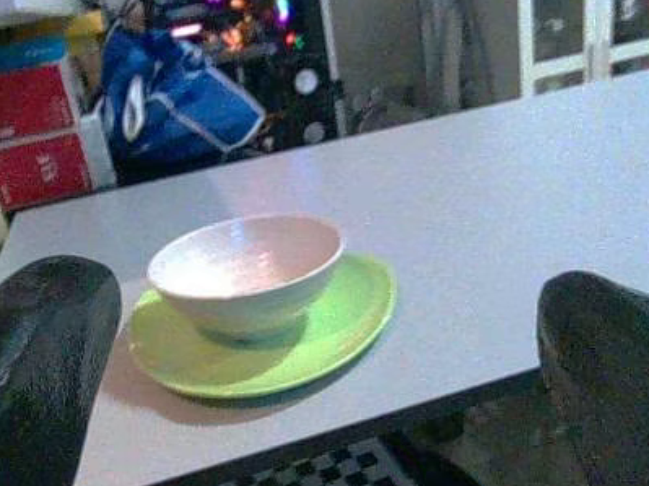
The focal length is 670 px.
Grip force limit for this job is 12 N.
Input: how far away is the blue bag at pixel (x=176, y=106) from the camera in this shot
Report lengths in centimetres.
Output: Roughly 105.9 centimetres
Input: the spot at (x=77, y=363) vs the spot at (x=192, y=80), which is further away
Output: The spot at (x=192, y=80)
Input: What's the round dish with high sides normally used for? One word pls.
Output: Eating
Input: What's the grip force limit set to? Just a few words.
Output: 12 N
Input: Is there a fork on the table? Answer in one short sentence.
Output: No, there's no fork on the table.
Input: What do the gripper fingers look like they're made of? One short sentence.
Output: They look like black rubber or plastic.
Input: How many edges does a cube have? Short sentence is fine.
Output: A cube has twelve edges.
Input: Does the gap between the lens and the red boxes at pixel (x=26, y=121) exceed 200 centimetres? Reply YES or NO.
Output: NO
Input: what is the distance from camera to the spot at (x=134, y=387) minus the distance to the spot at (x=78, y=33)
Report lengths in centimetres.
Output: Roughly -61.0 centimetres
